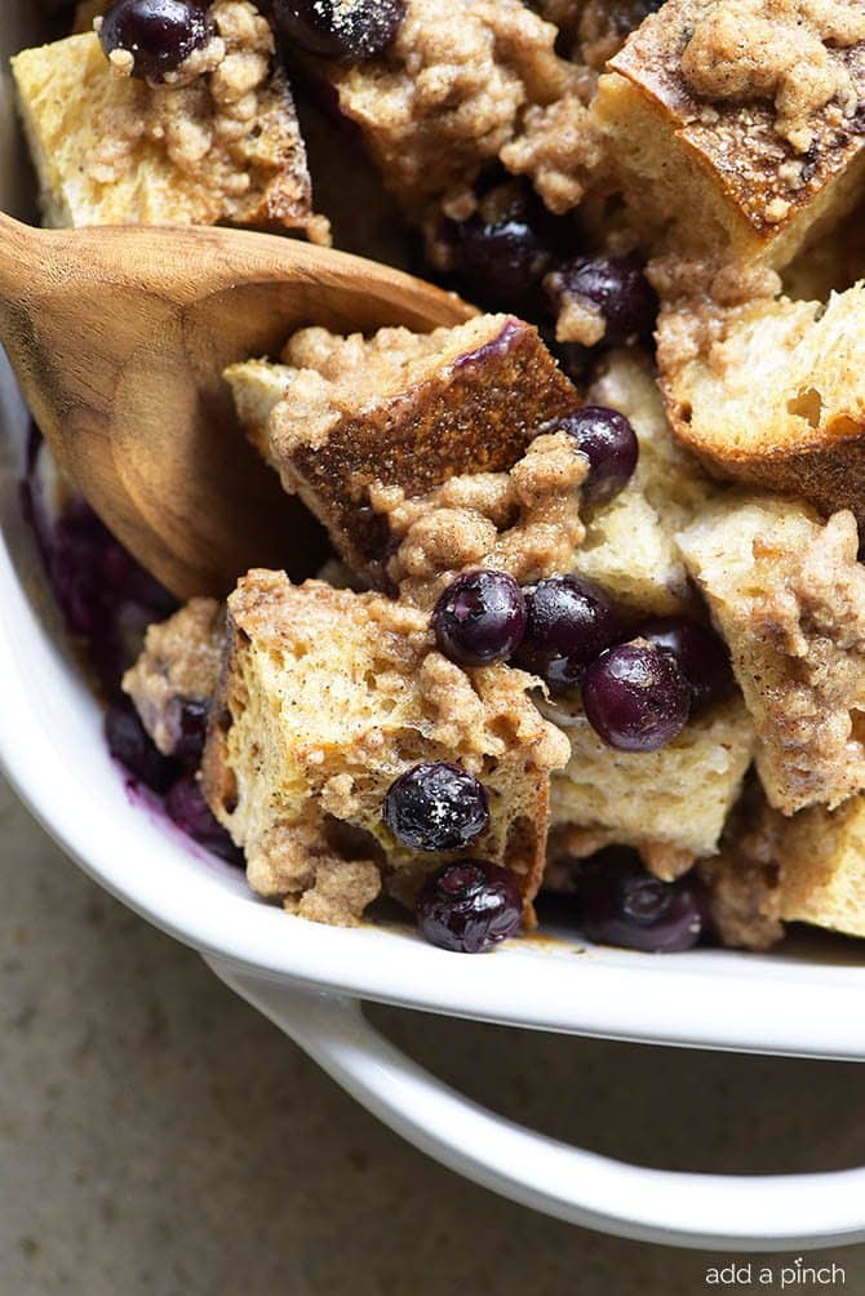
- What would you say the width of the toasted bread cube at (x=360, y=737) is?
- 3.9 cm.
